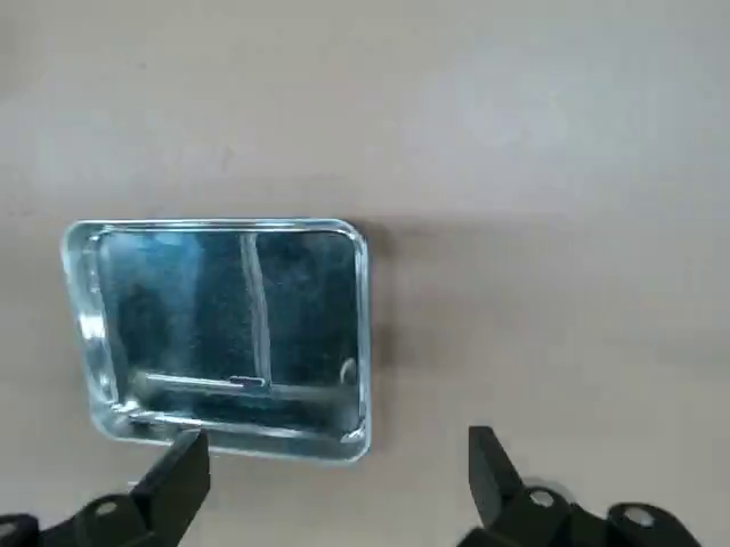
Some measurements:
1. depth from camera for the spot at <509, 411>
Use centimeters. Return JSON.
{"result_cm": 35.7}
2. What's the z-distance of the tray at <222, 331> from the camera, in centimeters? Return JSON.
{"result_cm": 38.5}
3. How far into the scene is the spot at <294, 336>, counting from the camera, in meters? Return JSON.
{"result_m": 0.374}
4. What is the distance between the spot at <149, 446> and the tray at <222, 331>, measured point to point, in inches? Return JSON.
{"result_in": 6.1}
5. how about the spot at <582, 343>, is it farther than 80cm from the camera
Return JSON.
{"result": false}
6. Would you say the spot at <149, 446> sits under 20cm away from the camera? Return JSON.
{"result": false}
